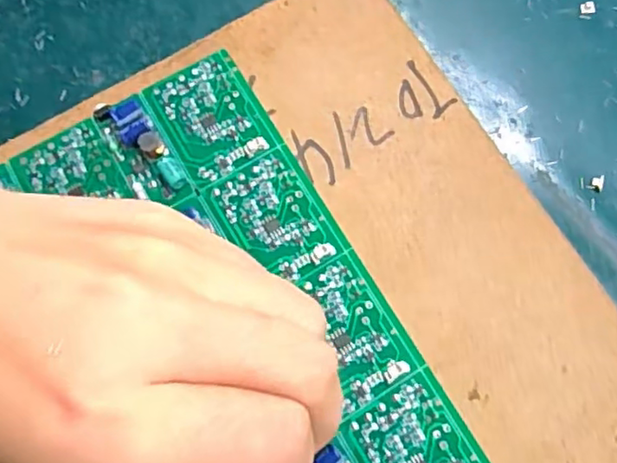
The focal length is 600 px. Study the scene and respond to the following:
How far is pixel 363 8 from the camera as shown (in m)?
0.238

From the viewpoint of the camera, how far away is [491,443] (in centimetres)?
19.2

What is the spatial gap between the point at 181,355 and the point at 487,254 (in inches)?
4.66

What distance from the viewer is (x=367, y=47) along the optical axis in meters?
0.233

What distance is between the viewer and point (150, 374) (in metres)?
0.128

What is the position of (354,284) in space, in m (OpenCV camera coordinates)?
(0.015, 0.017, 0.199)

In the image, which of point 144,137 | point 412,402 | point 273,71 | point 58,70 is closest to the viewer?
point 412,402

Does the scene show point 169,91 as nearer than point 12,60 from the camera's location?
Yes

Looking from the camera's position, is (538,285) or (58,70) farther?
(58,70)

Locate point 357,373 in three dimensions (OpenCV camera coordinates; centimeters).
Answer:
(1.6, 4.5, 19.1)

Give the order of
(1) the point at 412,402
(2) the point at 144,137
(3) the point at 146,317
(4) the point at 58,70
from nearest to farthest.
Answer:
(3) the point at 146,317, (1) the point at 412,402, (2) the point at 144,137, (4) the point at 58,70

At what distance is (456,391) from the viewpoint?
0.197 meters

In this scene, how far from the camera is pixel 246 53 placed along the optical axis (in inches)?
9.20

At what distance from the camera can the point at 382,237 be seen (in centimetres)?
21.3

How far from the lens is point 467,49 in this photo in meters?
0.246

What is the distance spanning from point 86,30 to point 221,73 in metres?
0.081

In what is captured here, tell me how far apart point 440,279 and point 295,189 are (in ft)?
0.195

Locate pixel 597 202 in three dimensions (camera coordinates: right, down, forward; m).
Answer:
(0.113, -0.011, 0.223)

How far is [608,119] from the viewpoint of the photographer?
23.2 centimetres

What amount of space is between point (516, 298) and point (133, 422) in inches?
5.17

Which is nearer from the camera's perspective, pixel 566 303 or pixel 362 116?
pixel 566 303

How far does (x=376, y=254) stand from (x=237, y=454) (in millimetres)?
98

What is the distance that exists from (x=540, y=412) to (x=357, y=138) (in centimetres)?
11.5
